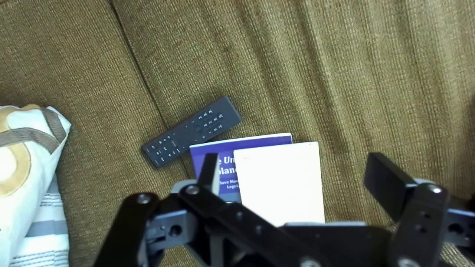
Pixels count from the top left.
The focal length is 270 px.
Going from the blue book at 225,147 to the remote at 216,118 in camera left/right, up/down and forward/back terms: 1.1 cm to the left, 4.3 cm up and 1.6 cm back.
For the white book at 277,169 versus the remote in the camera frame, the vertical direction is down.
